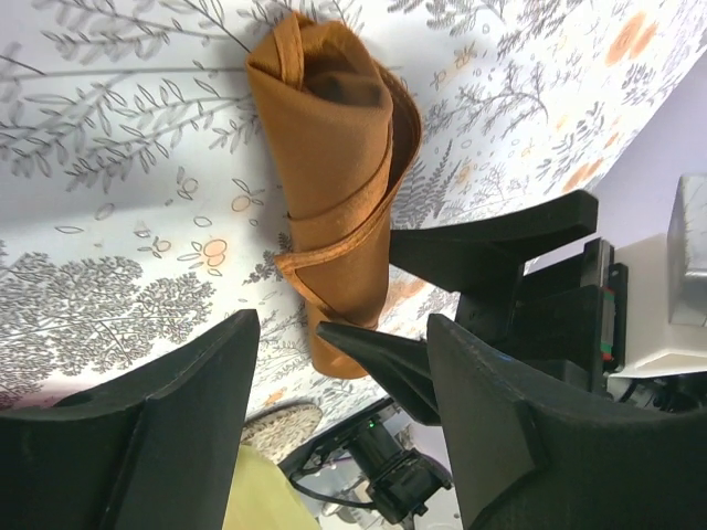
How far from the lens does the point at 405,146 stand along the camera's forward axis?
17.1 cm

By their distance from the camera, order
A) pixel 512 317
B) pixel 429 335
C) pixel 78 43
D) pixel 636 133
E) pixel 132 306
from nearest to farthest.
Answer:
pixel 78 43
pixel 429 335
pixel 132 306
pixel 512 317
pixel 636 133

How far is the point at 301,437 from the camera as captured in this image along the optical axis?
17.40 inches

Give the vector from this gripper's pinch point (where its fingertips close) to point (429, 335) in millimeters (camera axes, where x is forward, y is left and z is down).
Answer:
(-4, -30, 4)

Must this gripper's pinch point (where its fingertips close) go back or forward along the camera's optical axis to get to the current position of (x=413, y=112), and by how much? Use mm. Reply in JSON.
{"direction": "forward", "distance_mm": 19}

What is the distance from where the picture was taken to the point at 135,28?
115mm

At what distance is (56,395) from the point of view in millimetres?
190

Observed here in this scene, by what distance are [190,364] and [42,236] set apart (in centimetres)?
8.2

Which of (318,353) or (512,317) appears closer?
(512,317)

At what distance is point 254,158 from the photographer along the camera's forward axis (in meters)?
0.171

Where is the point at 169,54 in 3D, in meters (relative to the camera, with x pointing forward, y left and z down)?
(0.125, 0.051, -0.062)

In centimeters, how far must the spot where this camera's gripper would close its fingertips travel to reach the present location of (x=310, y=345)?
14.6

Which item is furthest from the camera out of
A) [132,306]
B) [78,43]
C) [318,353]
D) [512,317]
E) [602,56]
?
[602,56]

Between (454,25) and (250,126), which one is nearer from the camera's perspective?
(250,126)

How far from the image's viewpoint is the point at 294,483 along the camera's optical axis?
0.580 meters

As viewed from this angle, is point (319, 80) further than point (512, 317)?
No

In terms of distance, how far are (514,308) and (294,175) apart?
0.431 ft

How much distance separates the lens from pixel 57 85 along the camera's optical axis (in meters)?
0.112

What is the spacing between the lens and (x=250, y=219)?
0.632 ft

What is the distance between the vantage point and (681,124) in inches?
20.41

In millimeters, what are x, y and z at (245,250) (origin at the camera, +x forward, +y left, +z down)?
(205, 47, -9)

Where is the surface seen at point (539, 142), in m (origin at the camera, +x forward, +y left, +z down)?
(0.343, -0.155, -0.101)

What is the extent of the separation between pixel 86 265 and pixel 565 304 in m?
0.192

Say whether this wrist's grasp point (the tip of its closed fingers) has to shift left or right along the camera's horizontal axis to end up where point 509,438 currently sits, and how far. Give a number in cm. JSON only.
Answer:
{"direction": "right", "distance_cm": 3.0}

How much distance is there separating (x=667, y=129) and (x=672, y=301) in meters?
0.504

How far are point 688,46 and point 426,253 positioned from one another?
404 millimetres

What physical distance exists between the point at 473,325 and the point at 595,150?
33.1 cm
